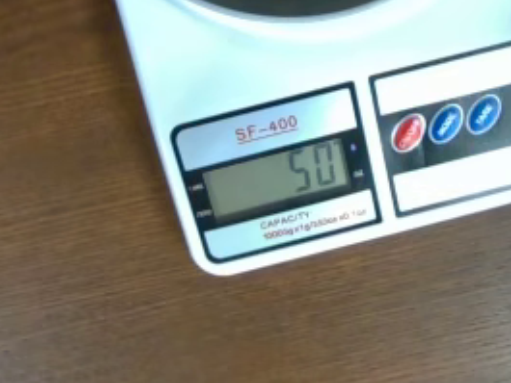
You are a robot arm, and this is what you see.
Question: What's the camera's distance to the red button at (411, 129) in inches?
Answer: Relative to the camera, the red button at (411, 129) sits at a depth of 9.1 inches.

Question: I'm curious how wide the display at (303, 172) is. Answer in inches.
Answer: A grasp on the display at (303, 172) requires a jaw opening of about 0.7 inches.

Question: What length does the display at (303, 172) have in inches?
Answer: The estimated length of the display at (303, 172) is 2.0 inches.

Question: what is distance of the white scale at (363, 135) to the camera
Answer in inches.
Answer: From where the picture was taken, the white scale at (363, 135) is about 9.1 inches away.

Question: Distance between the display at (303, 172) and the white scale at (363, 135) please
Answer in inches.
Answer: The Euclidean distance from the display at (303, 172) to the white scale at (363, 135) measures 1.0 inches.

